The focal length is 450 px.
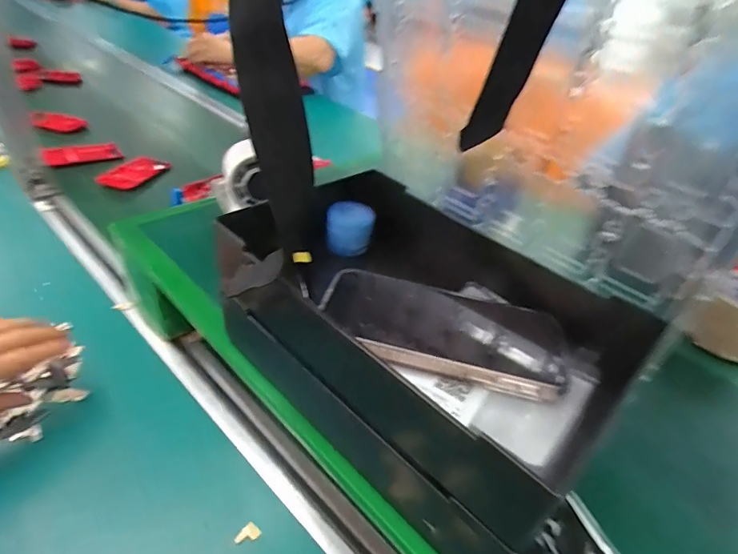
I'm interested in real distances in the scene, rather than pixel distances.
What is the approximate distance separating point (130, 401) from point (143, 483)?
0.090m

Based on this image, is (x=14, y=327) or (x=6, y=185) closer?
(x=14, y=327)

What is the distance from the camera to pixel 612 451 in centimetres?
37.3

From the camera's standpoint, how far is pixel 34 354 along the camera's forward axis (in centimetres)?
38.6

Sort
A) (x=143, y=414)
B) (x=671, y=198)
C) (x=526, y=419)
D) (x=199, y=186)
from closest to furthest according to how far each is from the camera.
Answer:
(x=671, y=198)
(x=526, y=419)
(x=143, y=414)
(x=199, y=186)

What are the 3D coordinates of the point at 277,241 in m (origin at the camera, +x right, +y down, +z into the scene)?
(-0.070, -0.027, 0.349)

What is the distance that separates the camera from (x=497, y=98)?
0.557 feet

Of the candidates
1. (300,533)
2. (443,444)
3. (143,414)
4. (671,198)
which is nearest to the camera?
(671,198)

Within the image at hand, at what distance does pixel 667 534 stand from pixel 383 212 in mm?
344

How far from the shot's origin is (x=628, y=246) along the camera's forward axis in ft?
0.936

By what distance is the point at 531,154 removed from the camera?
11.61 inches

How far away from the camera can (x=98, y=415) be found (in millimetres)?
468

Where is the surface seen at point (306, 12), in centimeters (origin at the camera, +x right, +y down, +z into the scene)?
(-17.4, -73.2, 125.8)

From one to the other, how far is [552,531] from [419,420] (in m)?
0.142

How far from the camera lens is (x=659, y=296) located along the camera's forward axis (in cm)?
28.3

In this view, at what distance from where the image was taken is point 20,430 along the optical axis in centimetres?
40.0

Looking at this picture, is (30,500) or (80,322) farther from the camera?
(80,322)

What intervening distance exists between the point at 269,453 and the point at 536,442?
0.800 feet

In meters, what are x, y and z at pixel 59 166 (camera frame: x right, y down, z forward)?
(-0.531, -0.189, 0.781)

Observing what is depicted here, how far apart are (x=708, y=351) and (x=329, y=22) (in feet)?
4.145

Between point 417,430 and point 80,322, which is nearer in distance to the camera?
point 417,430

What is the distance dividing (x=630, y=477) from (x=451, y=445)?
144 mm

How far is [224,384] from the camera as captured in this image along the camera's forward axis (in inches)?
17.72
